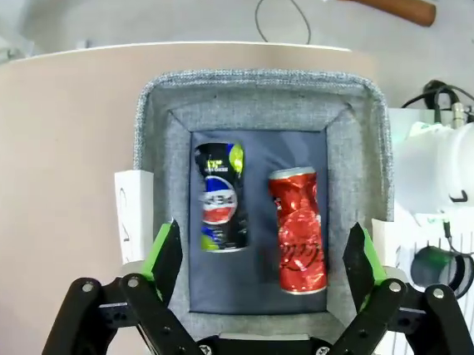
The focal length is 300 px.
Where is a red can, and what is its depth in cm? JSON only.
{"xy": [292, 186], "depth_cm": 29.5}
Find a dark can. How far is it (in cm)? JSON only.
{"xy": [219, 160], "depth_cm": 29.0}
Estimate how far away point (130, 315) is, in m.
0.094
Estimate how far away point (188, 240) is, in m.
0.330
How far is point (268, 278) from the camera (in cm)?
32.4
